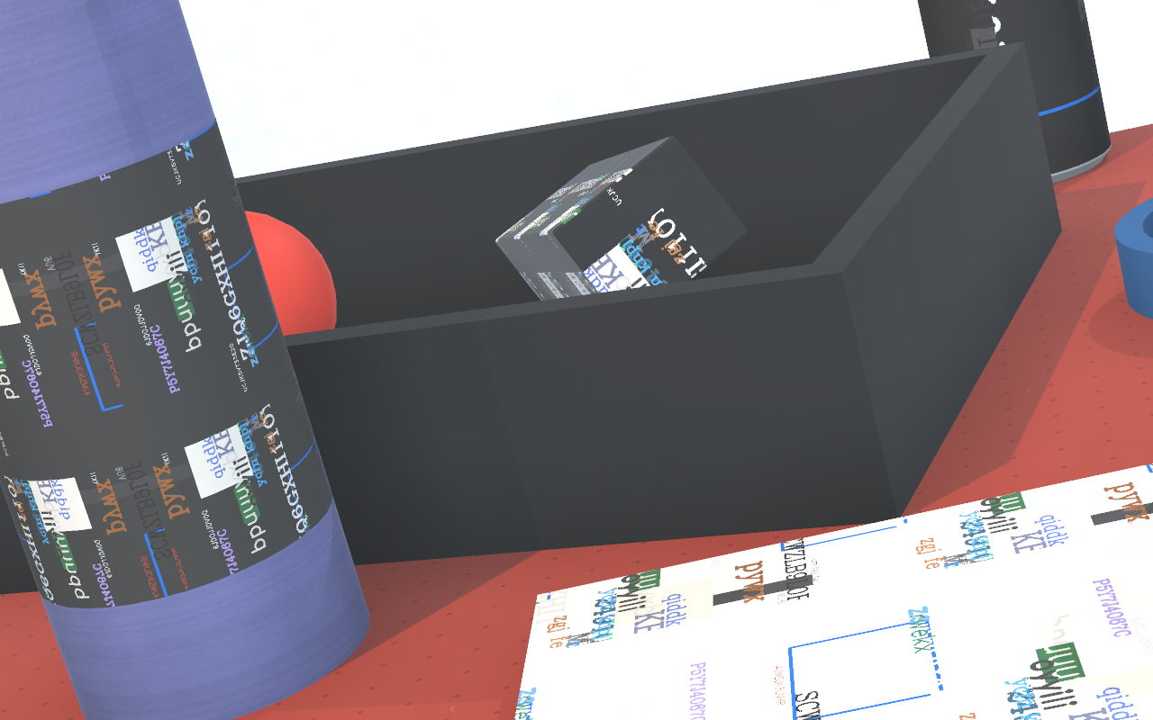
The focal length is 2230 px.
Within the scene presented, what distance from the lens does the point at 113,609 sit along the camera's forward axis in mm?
609

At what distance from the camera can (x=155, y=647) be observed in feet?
2.002

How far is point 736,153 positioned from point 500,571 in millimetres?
267

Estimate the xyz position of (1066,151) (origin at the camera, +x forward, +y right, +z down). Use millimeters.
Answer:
(911, 200, -85)

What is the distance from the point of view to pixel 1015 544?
56.6cm

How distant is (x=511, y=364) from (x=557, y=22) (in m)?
2.958

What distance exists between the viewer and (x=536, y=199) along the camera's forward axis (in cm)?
91.7

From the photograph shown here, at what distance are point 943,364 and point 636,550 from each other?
0.114 meters

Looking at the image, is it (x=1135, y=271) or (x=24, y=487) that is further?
(x=1135, y=271)

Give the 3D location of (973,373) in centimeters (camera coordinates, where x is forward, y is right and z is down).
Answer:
(71.6, 12.8, 0.4)

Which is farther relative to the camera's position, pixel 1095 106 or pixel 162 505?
pixel 1095 106

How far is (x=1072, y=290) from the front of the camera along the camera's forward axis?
0.782m

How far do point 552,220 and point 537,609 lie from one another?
170 mm

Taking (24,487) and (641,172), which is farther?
(641,172)

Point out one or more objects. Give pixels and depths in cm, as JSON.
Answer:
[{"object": "box", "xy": [623, 226], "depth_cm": 69.2}]

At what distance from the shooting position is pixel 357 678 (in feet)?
2.040

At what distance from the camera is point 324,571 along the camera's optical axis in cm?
63.1

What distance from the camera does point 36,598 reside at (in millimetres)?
754
